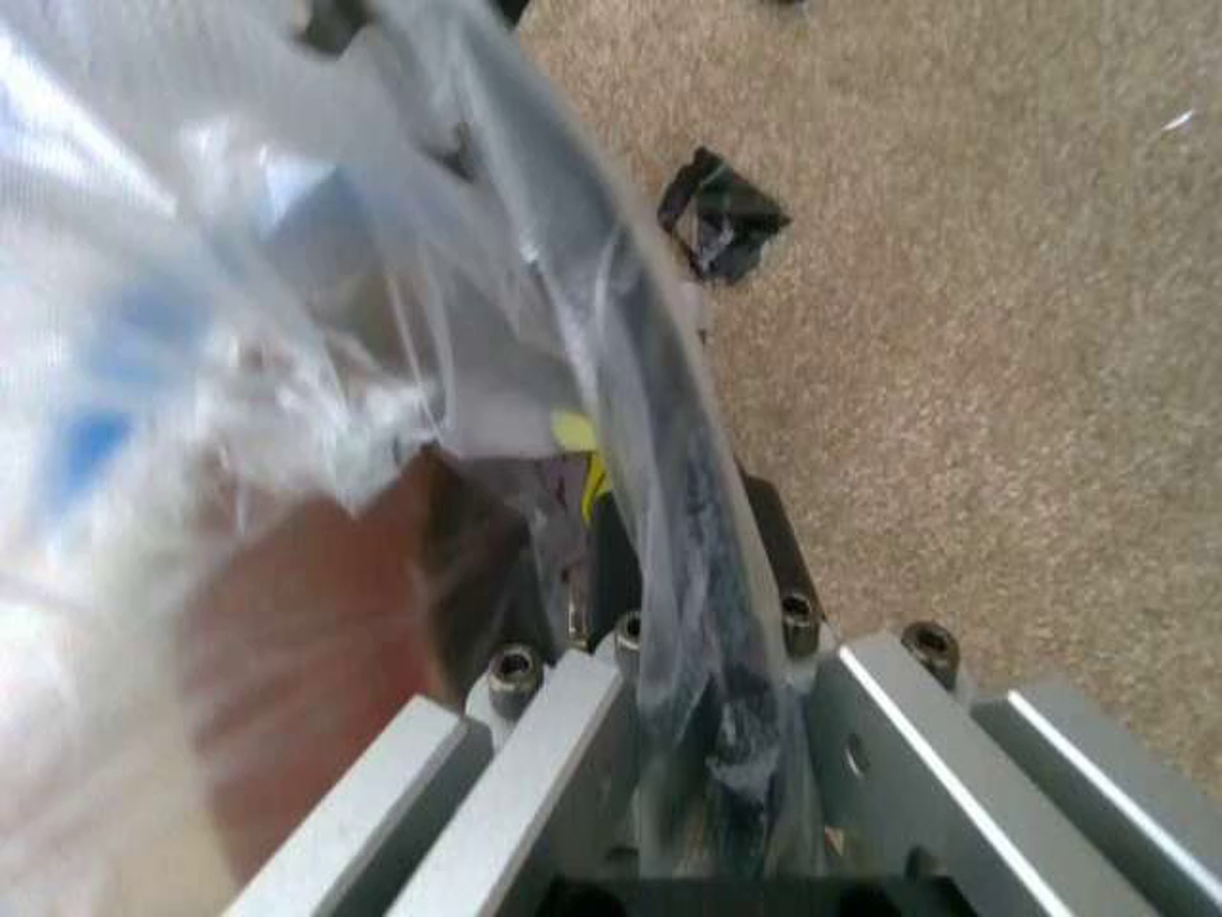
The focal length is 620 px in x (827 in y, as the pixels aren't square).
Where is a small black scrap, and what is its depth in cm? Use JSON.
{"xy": [724, 211], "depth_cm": 33.5}
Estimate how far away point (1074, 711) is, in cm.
7.3
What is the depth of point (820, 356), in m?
0.314
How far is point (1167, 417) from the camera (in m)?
0.242
